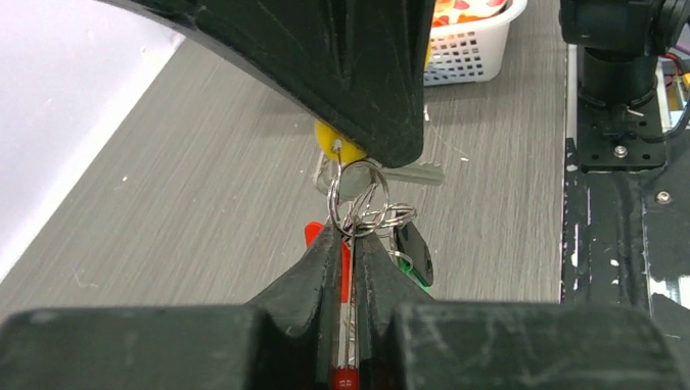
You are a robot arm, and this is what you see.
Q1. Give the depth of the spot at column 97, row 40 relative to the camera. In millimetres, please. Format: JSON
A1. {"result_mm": 761}

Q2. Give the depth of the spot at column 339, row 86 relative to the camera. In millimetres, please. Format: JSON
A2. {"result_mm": 108}

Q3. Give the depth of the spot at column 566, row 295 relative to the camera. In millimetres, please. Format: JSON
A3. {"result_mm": 348}

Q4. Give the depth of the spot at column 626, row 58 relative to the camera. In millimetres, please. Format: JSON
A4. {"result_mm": 374}

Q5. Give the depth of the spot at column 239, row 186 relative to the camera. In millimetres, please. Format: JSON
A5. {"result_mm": 564}

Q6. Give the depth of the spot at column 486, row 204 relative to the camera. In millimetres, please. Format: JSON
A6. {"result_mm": 423}

